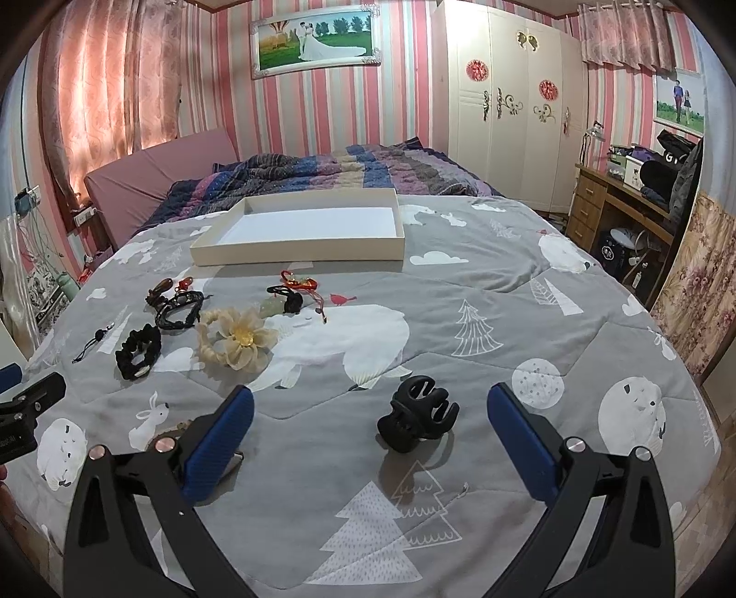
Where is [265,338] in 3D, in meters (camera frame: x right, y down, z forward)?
(-0.100, 0.035, 0.261)

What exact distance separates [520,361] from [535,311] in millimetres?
88

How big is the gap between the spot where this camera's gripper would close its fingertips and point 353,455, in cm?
8.7

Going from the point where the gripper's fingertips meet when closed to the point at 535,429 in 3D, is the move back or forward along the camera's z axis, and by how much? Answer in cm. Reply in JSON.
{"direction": "back", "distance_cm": 5.7}

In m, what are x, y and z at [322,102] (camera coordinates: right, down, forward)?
(-0.481, -2.064, 2.375)

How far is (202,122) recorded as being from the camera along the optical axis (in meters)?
2.069

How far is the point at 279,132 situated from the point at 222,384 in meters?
3.117

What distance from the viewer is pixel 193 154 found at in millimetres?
1891

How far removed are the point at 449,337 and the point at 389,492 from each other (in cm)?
15.7

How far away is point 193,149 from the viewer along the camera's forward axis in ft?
6.177

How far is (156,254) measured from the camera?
1.461ft

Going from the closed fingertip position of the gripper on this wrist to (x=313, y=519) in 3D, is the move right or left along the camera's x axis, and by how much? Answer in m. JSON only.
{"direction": "left", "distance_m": 0.036}

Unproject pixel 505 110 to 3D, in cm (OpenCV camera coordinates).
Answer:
(123.6, -173.5, 191.6)

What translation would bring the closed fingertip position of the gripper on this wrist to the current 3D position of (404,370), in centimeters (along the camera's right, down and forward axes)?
(3.0, 2.3, 10.9)

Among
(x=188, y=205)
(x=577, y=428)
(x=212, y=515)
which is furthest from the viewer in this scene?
(x=188, y=205)

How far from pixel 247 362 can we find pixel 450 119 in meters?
2.560

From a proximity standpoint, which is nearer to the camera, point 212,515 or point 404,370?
point 212,515

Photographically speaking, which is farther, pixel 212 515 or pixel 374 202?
pixel 374 202

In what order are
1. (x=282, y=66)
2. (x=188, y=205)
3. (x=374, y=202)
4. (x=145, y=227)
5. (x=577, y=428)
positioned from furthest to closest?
(x=282, y=66), (x=188, y=205), (x=145, y=227), (x=374, y=202), (x=577, y=428)

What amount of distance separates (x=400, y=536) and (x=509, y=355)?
186 millimetres

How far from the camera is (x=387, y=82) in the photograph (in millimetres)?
2258

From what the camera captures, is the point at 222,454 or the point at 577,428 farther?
the point at 577,428

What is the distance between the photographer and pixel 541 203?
245.6cm

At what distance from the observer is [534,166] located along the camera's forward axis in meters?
2.219

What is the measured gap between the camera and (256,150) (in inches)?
104.35

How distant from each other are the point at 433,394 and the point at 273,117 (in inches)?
126.53

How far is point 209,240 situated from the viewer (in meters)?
0.427
